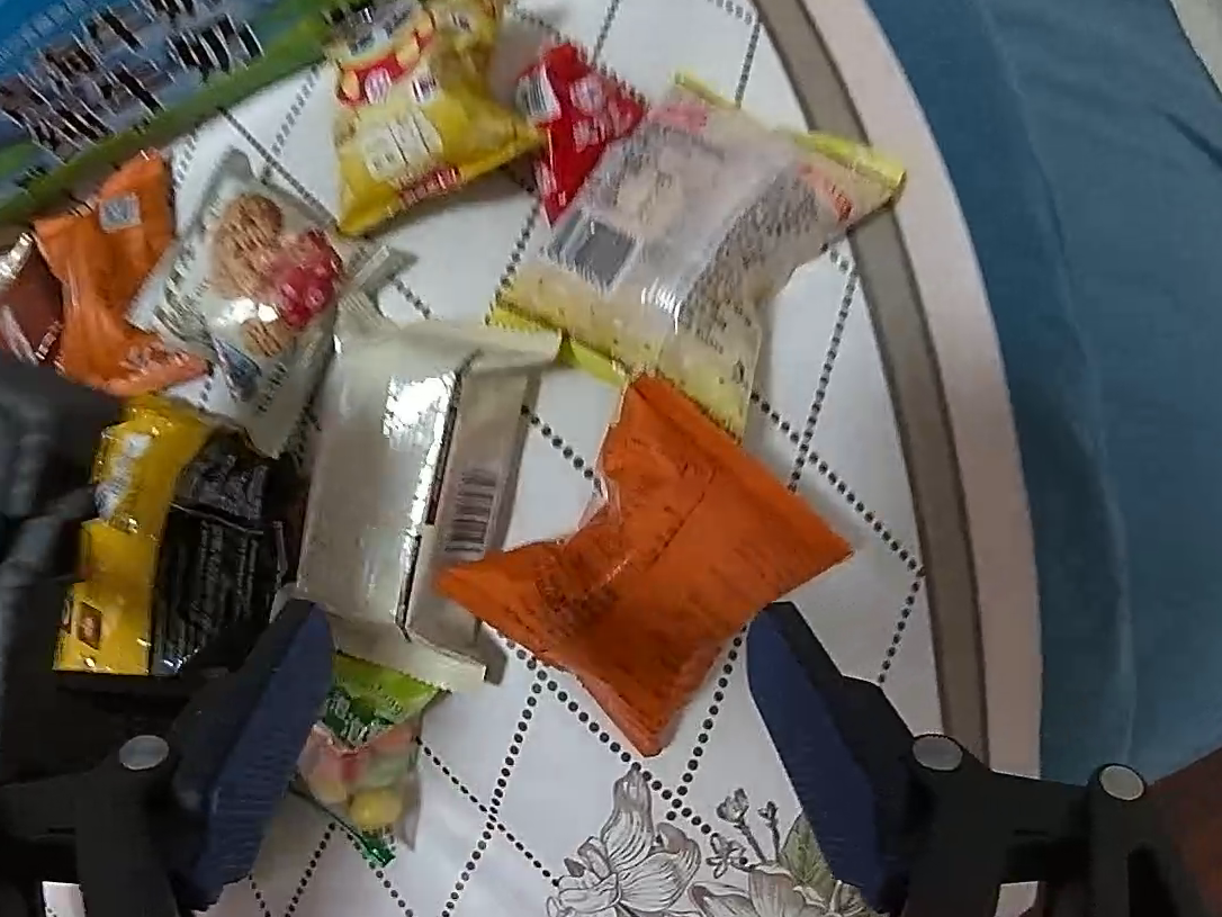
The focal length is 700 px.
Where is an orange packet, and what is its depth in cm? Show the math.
Location: (695, 540)
Opposite edges: (550, 663), (751, 456)
Span in pixels = sqrt((751 - 550)^2 + (663 - 456)^2) = 289 px
Real span: about 8.6 cm
Distance = focal length * real span / span in pixels = 700 * 8.6 / 289 = 20.8 cm
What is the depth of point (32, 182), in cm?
25.7
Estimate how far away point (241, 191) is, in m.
0.239
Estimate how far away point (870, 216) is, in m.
0.213
